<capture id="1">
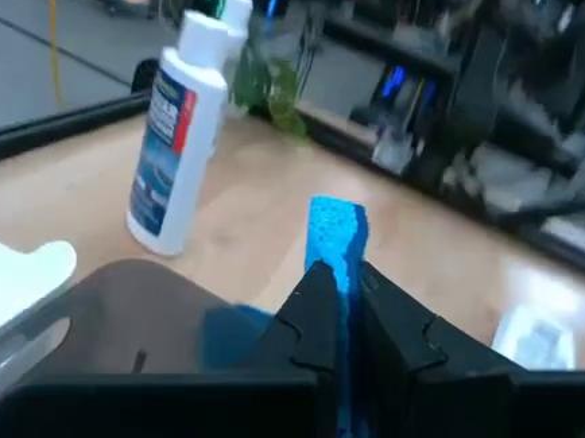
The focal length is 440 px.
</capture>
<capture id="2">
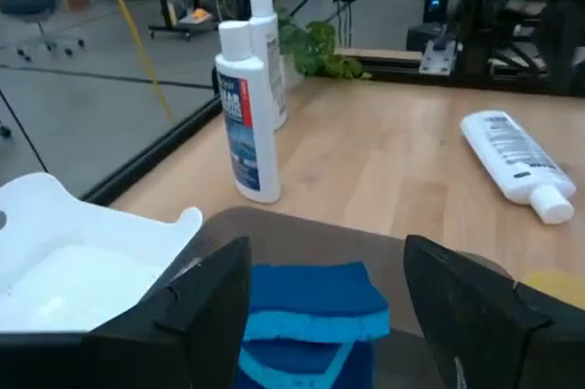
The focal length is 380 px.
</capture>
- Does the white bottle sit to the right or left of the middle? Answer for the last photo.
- Right
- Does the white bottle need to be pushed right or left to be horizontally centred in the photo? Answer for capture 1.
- Right
